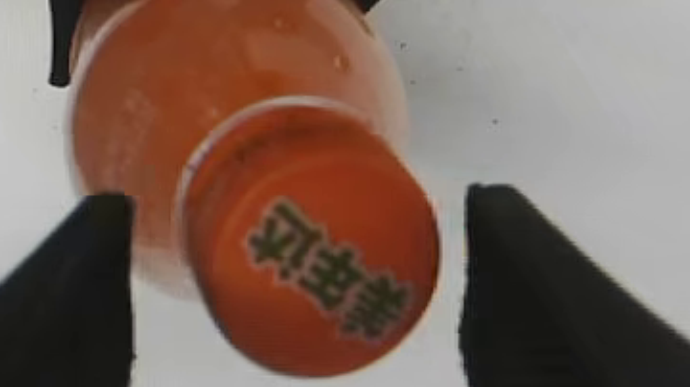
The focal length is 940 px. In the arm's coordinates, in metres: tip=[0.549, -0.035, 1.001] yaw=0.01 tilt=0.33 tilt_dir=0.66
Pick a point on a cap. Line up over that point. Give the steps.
Cap: at (313, 259)
Where the gripper would land: (303, 265)
Offset right in the picture ≈ -0.003 m
Offset up in the picture ≈ 0.006 m
Picture right, in the arm's axes = (cos(yaw), sin(yaw)) = (cos(0.01), sin(0.01)) = (1.000, 0.010)
Picture up, in the arm's axes = (-sin(yaw), cos(yaw)) = (-0.010, 1.000)
Move = offset right × picture right + offset up × picture up = -0.003 × (1.000, 0.010) + 0.006 × (-0.010, 1.000) = (-0.003, 0.006) m
Goal = tip + move = (0.549, -0.035) + (-0.003, 0.006) = (0.546, -0.029) m
Distance to move = √((-0.003)² + 0.006²) = 0.007 m
Lined up before moving (within 0.02 m)? 0.007 < 0.02, so yes
